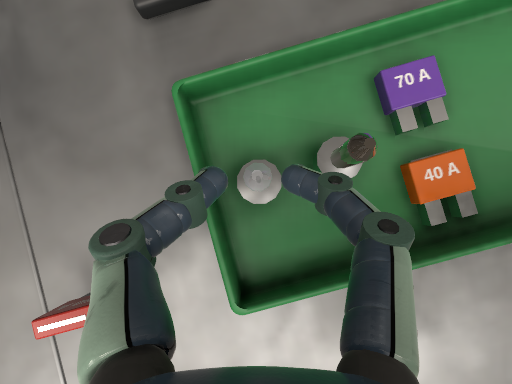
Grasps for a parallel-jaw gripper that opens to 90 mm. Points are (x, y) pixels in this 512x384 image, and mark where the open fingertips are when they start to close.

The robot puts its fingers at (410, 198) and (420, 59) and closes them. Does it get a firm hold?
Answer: No

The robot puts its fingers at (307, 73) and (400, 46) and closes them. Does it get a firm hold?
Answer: No

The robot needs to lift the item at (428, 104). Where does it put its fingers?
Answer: [[361, 113], [456, 85]]

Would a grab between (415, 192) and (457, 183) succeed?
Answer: No

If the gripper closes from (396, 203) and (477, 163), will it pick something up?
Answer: Yes

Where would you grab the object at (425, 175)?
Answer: [[388, 201], [484, 174]]

